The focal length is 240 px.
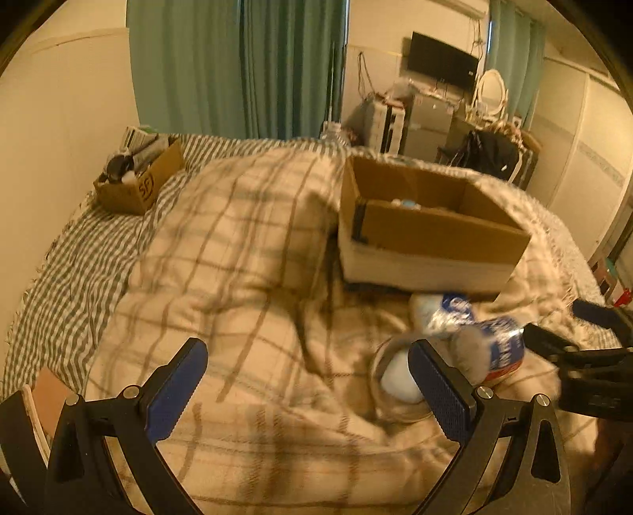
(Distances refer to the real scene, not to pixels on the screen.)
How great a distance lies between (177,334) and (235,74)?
2221 millimetres

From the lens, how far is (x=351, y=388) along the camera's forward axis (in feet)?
0.662

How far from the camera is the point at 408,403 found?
0.189 m

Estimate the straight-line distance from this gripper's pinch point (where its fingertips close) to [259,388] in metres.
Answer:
0.087

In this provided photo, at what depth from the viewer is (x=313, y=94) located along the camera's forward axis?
1844 millimetres

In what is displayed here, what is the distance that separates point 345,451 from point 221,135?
1.902 m

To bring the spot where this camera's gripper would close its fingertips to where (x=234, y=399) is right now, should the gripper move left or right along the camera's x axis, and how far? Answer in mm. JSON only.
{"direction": "left", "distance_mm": 55}

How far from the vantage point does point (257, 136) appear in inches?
84.02

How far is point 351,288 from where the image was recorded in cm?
24.8

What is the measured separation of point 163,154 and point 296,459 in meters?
0.598

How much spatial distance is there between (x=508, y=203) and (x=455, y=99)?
2197 mm

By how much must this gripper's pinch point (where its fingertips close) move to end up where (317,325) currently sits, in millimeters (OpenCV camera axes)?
(12, 22, 124)

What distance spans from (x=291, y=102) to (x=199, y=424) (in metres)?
2.447

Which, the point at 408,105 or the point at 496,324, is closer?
the point at 496,324

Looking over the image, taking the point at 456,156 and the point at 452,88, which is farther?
the point at 452,88

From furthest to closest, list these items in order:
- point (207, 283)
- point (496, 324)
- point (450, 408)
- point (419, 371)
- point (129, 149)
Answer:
point (129, 149) > point (207, 283) > point (496, 324) > point (419, 371) > point (450, 408)

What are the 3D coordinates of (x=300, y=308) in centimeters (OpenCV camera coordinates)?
(-0.8, 4.1, 26.7)

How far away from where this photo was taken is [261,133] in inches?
84.24

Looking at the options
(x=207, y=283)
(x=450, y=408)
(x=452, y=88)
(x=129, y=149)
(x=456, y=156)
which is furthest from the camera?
(x=452, y=88)

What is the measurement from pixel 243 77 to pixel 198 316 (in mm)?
2338

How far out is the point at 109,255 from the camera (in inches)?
13.39

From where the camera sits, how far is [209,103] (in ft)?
3.956

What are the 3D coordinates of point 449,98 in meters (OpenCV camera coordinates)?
(1.389, -1.684, 1.621)

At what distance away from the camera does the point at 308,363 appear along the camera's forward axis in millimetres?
229

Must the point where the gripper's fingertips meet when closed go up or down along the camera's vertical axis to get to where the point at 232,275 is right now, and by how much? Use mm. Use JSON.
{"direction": "up", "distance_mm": 30}

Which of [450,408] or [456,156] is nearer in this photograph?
[450,408]

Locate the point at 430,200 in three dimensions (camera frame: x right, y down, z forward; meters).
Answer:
(0.202, -0.116, 0.349)
